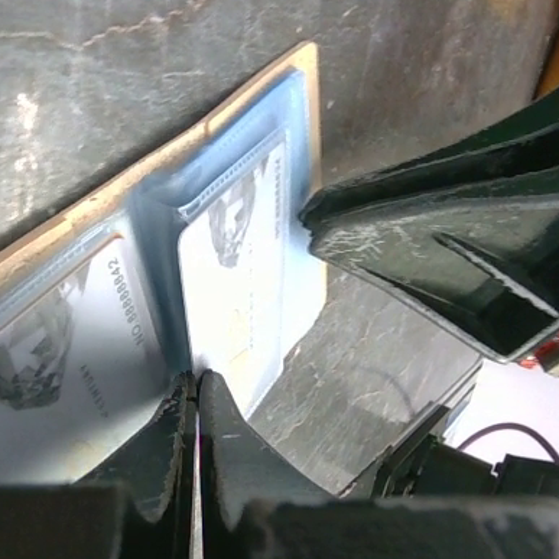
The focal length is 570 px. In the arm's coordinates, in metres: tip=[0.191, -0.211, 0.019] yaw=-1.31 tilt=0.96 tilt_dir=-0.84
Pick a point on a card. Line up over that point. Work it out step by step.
Card: at (67, 382)
Where the gripper would land: (154, 370)
Offset right in the image ~ -0.034 m
Offset up in the image ~ 0.017 m (measured in the arm's xy plane; from this camera angle, the point appears below the landing spot)
Image right, in the arm's axes = (cos(yaw), sin(yaw)) = (cos(-1.31), sin(-1.31)) = (0.258, -0.966)
Image up, in the arm's axes = (-sin(yaw), cos(yaw)) = (0.966, 0.258)
Move = offset right * image right + offset up * image up = -0.034 * (0.258, -0.966) + 0.017 * (0.966, 0.258) = (0.008, 0.037) m
Goal = tip + move = (0.191, -0.211) + (0.008, 0.037) = (0.199, -0.174) m
Distance to move = sqrt(0.008**2 + 0.037**2) = 0.038 m
Lined up before moving (within 0.02 m)? 0.038 >= 0.02, so no
